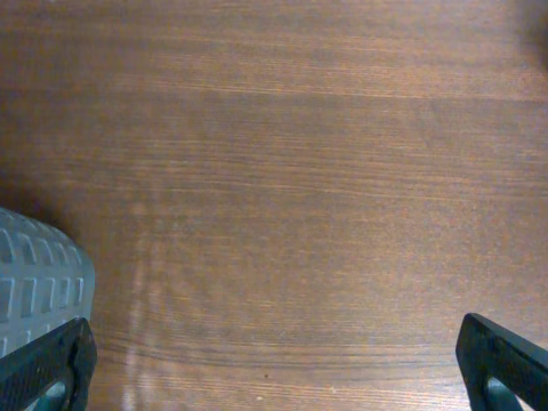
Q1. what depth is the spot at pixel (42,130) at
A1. 15.4 in

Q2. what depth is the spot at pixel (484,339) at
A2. 3.2 in

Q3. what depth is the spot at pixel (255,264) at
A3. 14.1 in

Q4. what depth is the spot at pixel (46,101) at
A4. 15.6 in

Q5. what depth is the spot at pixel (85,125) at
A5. 15.3 in

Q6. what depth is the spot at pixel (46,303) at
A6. 10.5 in

